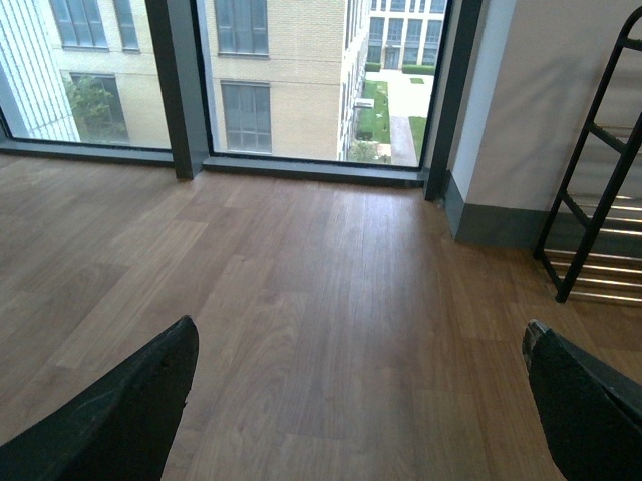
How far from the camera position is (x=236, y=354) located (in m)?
0.756

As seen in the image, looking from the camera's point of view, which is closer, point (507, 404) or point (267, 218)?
point (507, 404)

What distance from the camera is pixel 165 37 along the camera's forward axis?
3.908 feet

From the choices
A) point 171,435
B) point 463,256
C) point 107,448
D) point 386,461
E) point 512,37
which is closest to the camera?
point 107,448

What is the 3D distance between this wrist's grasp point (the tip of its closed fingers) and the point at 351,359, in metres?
0.675

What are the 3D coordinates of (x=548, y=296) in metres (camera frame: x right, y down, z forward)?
(0.523, 0.117, 0.912)

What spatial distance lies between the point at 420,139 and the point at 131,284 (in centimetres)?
103.6

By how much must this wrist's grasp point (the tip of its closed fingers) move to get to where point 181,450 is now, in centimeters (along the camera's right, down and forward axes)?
(-21.9, 28.8, 49.5)

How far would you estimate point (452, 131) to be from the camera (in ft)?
3.830

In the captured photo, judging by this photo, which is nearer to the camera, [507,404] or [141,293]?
[507,404]

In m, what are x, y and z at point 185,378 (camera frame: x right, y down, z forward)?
(-0.031, 0.030, 0.090)

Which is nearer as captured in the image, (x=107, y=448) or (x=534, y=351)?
(x=107, y=448)

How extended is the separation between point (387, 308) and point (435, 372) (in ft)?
0.605

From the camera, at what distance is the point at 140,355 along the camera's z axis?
8.0cm

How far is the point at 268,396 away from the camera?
0.676m

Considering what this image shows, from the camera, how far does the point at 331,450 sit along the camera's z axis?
1.966 ft

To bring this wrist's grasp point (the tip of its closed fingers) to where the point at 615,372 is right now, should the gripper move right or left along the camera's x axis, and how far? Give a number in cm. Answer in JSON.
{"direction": "right", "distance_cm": 5.0}

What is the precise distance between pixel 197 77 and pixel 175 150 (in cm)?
25.8

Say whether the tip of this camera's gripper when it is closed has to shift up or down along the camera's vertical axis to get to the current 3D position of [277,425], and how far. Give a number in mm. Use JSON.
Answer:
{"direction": "down", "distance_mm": 265}

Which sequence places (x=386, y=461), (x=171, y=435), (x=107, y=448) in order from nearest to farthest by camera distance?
(x=107, y=448)
(x=171, y=435)
(x=386, y=461)

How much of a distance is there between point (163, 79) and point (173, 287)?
2.381ft

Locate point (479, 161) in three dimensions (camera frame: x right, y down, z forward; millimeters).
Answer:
(386, -203, 966)

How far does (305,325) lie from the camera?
2.700ft

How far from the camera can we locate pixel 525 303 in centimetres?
88.9

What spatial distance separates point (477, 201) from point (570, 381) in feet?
3.308

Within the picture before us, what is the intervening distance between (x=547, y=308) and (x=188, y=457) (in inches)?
30.56

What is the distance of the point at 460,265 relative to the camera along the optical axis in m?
1.021
